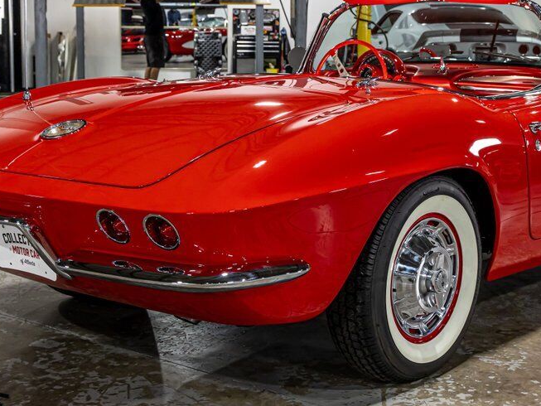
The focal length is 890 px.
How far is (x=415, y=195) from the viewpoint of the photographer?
2356 millimetres

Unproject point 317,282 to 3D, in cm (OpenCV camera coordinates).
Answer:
(12, 19, 218)

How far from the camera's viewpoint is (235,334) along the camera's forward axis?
2.95 meters

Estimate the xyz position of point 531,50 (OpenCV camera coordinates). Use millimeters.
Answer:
(1095, -640, 3652)

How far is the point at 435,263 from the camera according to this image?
8.21ft

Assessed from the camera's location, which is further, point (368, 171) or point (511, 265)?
point (511, 265)

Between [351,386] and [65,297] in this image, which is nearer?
[351,386]

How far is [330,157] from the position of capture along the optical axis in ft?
7.09

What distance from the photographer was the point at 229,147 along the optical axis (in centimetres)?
218

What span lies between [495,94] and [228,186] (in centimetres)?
136

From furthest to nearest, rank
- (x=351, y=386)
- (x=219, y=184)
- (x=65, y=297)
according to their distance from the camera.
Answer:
1. (x=65, y=297)
2. (x=351, y=386)
3. (x=219, y=184)

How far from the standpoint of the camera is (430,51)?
144 inches

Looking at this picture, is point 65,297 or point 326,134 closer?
point 326,134

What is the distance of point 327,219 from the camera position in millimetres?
2132

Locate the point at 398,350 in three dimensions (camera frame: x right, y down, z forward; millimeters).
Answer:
(350, 402, 2430)

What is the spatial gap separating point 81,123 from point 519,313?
1684 millimetres

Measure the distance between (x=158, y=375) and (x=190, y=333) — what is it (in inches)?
15.2

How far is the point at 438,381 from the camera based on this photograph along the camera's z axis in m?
2.54

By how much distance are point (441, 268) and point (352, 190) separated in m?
0.52

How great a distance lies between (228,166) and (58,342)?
1.08 meters

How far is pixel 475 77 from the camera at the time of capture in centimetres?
351

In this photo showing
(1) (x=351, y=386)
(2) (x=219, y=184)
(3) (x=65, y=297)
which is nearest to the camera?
(2) (x=219, y=184)

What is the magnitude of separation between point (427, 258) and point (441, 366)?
0.35 m
